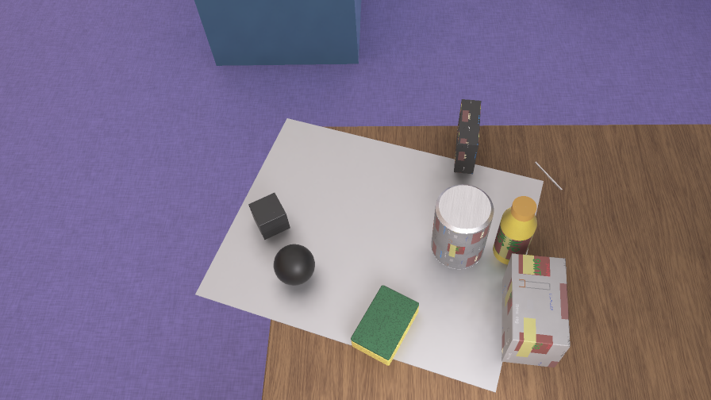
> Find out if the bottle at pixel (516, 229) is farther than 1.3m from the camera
No
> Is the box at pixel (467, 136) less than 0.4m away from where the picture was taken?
No
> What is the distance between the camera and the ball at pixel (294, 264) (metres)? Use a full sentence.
In this image, the depth of the ball at pixel (294, 264) is roughly 0.806m.
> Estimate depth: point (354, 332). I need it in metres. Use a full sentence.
Relative to the camera, point (354, 332) sits at a depth of 0.779m.
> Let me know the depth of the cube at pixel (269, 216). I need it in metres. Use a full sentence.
The picture puts the cube at pixel (269, 216) at a depth of 0.862m.
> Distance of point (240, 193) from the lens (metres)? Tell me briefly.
Measured from the camera, point (240, 193) is 1.823m away.
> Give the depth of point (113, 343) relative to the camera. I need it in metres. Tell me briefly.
Point (113, 343) appears at a camera distance of 1.591m.
